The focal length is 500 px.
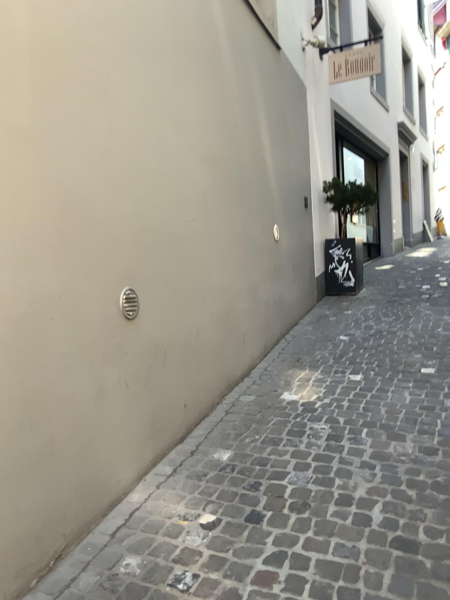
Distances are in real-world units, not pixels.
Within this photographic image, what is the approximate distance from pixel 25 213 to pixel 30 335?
0.43 m

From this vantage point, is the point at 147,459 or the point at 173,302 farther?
the point at 173,302

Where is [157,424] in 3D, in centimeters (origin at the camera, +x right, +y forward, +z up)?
(-35, 255, -64)

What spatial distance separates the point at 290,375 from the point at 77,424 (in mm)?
1995

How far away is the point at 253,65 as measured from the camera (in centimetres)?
430

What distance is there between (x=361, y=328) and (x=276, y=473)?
2.67 metres

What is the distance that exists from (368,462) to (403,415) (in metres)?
0.57

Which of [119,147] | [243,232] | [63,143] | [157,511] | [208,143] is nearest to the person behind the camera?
[63,143]

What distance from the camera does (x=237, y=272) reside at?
3.72 m

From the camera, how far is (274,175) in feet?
15.5

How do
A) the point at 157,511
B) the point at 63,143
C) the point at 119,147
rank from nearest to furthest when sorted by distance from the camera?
the point at 63,143 < the point at 157,511 < the point at 119,147

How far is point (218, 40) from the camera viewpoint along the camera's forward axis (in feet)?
11.6

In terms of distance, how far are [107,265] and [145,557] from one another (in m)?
1.19

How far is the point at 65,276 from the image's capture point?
195 cm

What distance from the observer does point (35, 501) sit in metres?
1.76

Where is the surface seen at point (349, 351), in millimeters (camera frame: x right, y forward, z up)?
(1006, 4062, -435)

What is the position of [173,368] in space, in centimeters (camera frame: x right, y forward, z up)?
(-29, 273, -38)

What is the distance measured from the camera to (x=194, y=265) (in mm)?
3033

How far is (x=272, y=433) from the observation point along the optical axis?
2748 millimetres

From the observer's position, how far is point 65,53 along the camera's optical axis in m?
1.97

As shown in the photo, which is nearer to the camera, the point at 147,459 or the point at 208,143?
the point at 147,459

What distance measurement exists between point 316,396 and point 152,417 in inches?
46.5

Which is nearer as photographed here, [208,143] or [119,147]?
[119,147]
